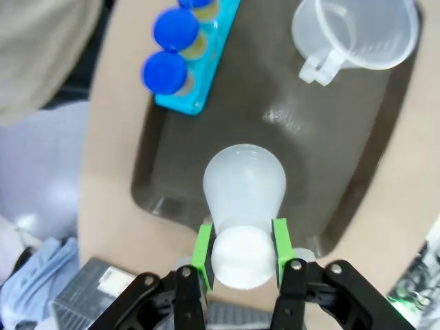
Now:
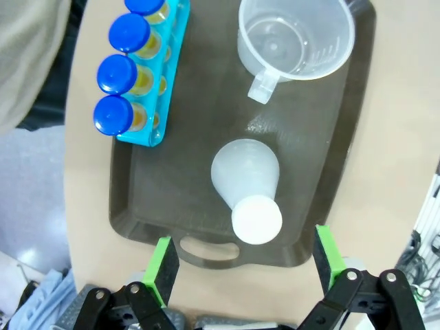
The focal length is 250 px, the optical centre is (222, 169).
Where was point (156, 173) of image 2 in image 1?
[188, 146]
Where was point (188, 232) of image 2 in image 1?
hidden
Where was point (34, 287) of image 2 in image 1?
[30, 254]
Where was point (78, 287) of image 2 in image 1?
[82, 259]
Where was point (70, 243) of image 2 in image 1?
[81, 211]
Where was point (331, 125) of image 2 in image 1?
[370, 121]
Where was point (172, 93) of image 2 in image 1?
[218, 65]
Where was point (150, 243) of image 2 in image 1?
[169, 219]
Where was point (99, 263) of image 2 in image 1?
[110, 235]
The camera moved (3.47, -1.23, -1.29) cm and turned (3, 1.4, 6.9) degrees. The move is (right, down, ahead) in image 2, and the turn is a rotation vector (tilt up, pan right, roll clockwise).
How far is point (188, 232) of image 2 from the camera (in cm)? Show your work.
Match in image 1: hidden, so can't triangulate
Estimated depth ≈ 34.5 cm
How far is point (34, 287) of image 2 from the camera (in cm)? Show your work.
Match in image 1: (30, 254)
Lens distortion: too large to triangulate
Estimated depth ≈ 156.6 cm
